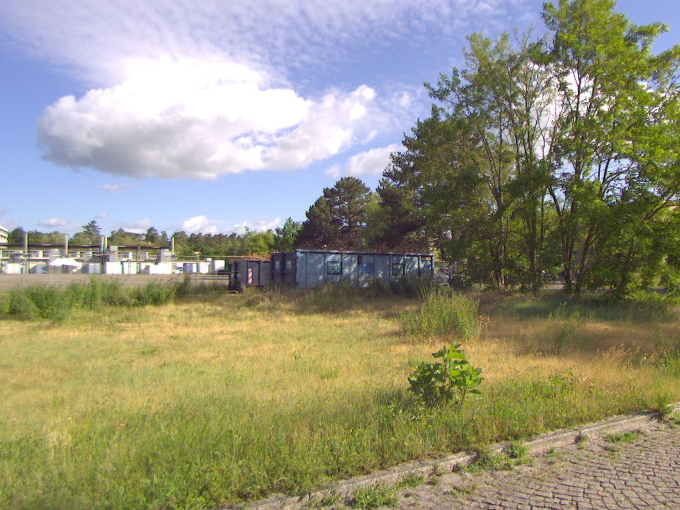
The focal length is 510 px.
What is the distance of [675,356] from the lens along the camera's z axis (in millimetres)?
6344

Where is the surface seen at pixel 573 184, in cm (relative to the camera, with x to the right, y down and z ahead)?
(619, -179, 1306)

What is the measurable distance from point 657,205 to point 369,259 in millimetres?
10444

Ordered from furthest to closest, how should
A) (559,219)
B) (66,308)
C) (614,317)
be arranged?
(559,219) → (66,308) → (614,317)

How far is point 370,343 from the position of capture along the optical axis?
9070mm

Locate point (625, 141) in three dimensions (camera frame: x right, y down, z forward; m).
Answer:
(7.86, -2.98, 13.48)

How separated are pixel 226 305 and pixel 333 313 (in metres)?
3.43

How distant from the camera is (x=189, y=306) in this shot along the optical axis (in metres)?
14.6

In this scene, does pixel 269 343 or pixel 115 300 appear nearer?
pixel 269 343

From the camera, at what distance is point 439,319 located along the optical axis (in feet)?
31.7

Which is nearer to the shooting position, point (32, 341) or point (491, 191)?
point (32, 341)

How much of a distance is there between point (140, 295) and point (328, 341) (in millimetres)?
8009

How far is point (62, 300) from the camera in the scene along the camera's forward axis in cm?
1351

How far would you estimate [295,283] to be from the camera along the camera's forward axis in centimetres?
1901

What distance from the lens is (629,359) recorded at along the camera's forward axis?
7.35 metres

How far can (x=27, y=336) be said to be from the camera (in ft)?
33.8

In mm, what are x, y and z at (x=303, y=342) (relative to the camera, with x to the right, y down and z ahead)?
(-647, 1515, 9235)

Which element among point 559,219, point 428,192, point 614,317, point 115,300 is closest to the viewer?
point 614,317

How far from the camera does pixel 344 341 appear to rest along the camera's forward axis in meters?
9.39

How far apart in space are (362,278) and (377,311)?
722 cm

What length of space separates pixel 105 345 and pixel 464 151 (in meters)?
14.2

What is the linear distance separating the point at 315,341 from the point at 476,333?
3081 millimetres
